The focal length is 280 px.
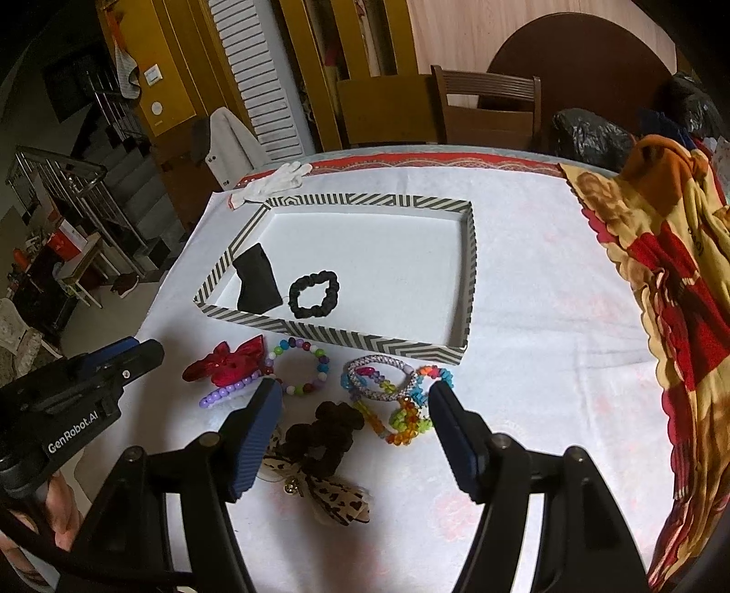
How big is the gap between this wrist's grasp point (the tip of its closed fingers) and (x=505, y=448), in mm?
76

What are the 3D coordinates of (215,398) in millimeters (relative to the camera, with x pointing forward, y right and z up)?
(236, -132, -83)

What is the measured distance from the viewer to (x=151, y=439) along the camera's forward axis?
25.4cm

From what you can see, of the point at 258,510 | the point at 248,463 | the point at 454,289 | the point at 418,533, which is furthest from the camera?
the point at 454,289

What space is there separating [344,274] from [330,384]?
0.458ft

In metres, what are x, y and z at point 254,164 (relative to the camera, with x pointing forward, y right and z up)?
(0.919, -0.377, 0.567)

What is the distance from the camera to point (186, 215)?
1.03 m

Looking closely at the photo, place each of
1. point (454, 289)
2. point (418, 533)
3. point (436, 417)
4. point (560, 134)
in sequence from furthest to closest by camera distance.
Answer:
point (560, 134)
point (454, 289)
point (418, 533)
point (436, 417)

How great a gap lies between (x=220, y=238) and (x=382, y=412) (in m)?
0.42

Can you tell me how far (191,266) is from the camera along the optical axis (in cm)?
43.1

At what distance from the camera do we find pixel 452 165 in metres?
0.47

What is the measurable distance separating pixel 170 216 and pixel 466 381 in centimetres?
273.0

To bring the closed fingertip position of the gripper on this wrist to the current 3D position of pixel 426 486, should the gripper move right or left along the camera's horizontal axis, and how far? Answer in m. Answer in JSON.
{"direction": "right", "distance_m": 0.061}

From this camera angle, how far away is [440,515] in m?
0.18

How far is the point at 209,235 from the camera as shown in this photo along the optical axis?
47.9 centimetres

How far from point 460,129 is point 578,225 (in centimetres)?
61.3

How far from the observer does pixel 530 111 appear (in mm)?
623

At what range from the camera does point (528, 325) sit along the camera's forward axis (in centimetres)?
25.8

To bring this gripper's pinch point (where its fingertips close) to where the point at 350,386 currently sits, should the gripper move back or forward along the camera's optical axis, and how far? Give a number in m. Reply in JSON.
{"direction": "forward", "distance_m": 0.128}

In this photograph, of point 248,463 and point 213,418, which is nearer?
point 248,463

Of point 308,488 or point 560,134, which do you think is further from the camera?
point 560,134

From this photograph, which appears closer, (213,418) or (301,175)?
(213,418)

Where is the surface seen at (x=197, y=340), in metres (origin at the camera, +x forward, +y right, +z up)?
(0.329, -0.206, -0.038)

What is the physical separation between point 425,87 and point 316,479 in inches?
41.28

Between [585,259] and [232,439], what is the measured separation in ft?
1.45

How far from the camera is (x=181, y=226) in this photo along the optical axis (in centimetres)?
203.7

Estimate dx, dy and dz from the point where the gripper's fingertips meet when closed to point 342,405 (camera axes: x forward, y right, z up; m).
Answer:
(0.110, -0.010, -0.046)
